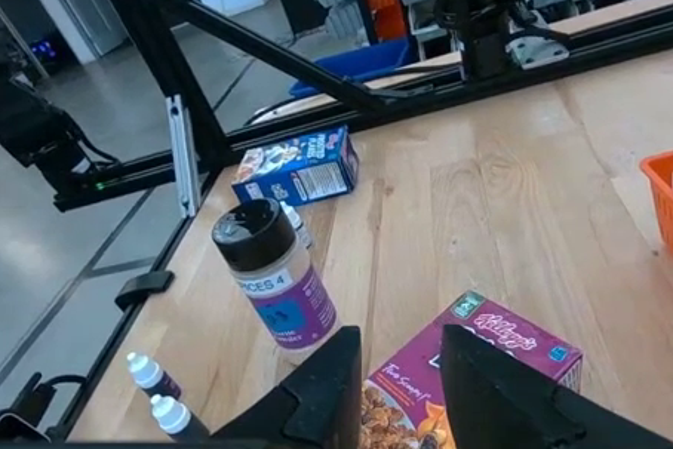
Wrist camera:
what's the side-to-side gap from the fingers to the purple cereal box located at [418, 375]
right by 0.023 m
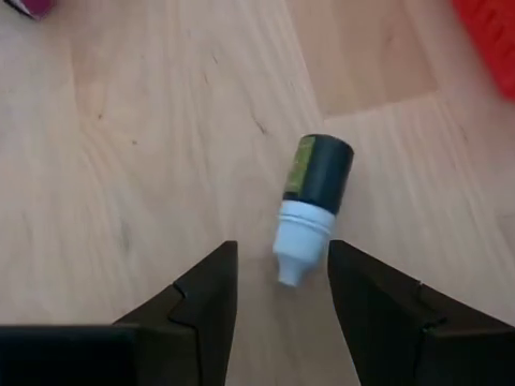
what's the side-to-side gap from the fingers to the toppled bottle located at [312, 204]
right by 0.009 m
